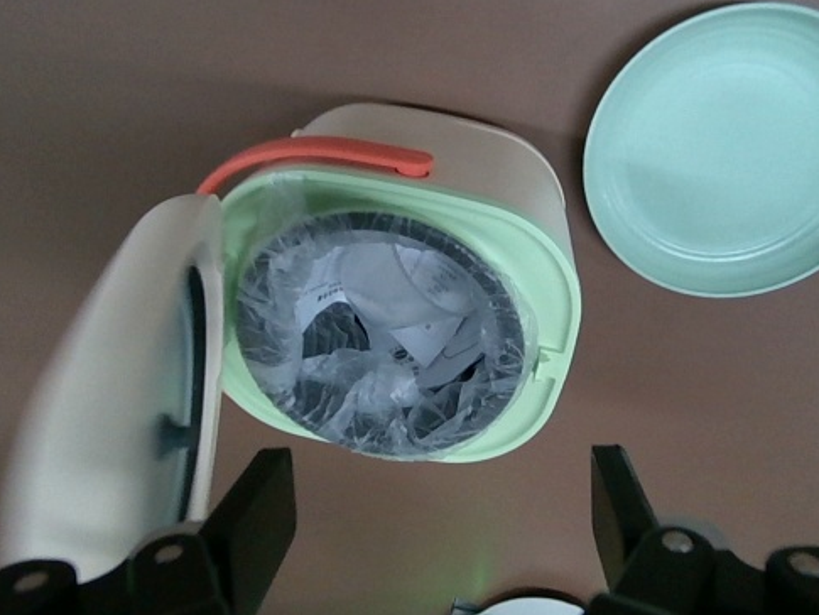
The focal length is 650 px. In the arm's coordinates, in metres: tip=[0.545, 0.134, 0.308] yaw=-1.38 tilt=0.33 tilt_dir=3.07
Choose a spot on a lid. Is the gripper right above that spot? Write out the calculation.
Lid: at (115, 441)
Where the gripper would land: (514, 104)
Gap right in the picture ≈ -0.107 m
Gap up in the picture ≈ -0.027 m
Picture right, in the arm's axes = (cos(yaw), sin(yaw)) = (cos(-1.38), sin(-1.38)) = (0.190, -0.982)
Picture up, in the arm's axes = (-sin(yaw), cos(yaw)) = (0.982, 0.190)
Move = gap right × picture right + gap up × picture up = -0.107 × (0.190, -0.982) + (-0.027) × (0.982, 0.190) = (-0.047, 0.100) m
New position = tip + move = (0.545, 0.134) + (-0.047, 0.100) = (0.498, 0.234) m
Distance to move = √((-0.047)² + 0.100²) = 0.110 m
Lined up (within 0.02 m)? 0.110 ≥ 0.02, so no
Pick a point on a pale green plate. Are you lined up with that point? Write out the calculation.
Pale green plate: at (745, 141)
Where the gripper would land: (514, 104)
Gap right in the picture ≈ 0.153 m
Gap up in the picture ≈ -0.022 m
Picture right, in the arm's axes = (cos(yaw), sin(yaw)) = (cos(-1.38), sin(-1.38)) = (0.190, -0.982)
Picture up, in the arm's axes = (-sin(yaw), cos(yaw)) = (0.982, 0.190)
Move = gap right × picture right + gap up × picture up = 0.153 × (0.190, -0.982) + (-0.022) × (0.982, 0.190) = (0.007, -0.154) m
New position = tip + move = (0.545, 0.134) + (0.007, -0.154) = (0.552, -0.020) m
Distance to move = √(0.007² + (-0.154)²) = 0.154 m
Lined up (within 0.02 m)? 0.154 ≥ 0.02, so no
